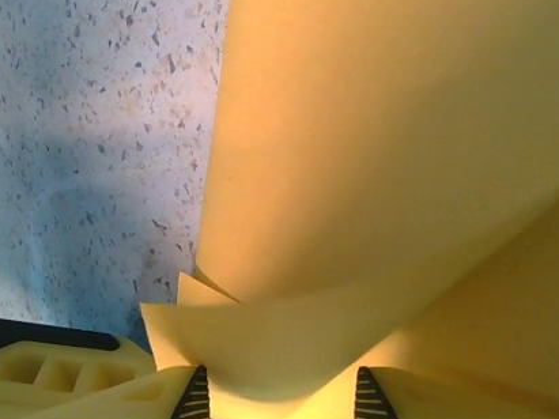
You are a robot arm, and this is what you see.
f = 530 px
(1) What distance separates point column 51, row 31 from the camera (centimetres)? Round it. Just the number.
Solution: 17
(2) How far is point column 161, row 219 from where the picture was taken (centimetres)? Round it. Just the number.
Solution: 14
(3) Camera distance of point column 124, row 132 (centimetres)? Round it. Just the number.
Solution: 15
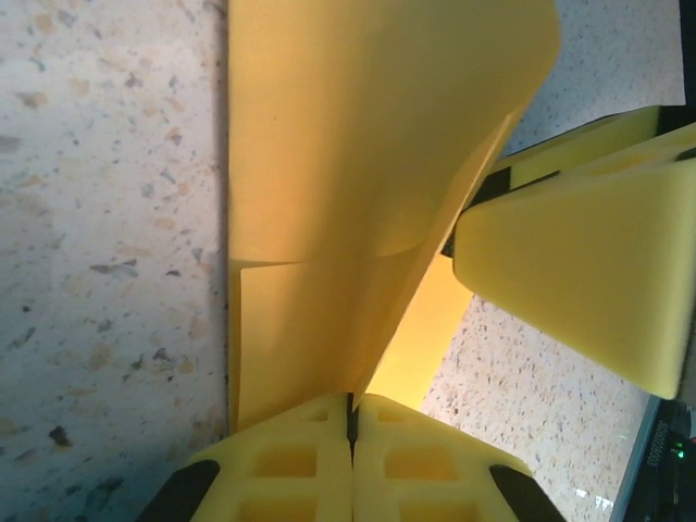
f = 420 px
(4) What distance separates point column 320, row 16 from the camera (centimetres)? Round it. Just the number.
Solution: 9
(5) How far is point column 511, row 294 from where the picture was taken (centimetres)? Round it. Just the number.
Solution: 8
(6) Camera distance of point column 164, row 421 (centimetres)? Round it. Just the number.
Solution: 7
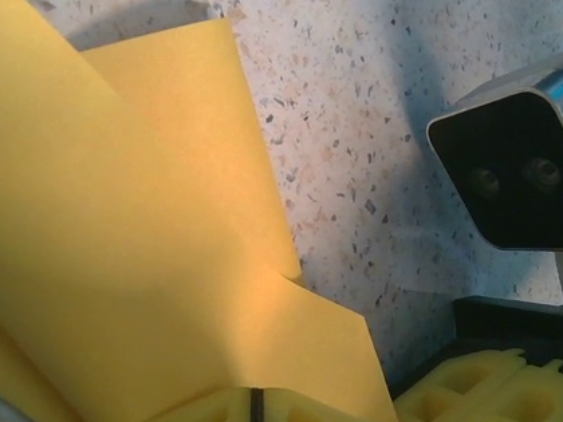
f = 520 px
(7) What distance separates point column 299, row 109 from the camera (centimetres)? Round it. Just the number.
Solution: 12
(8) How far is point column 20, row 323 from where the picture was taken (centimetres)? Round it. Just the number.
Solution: 7
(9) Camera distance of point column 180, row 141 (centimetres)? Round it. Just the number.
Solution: 9
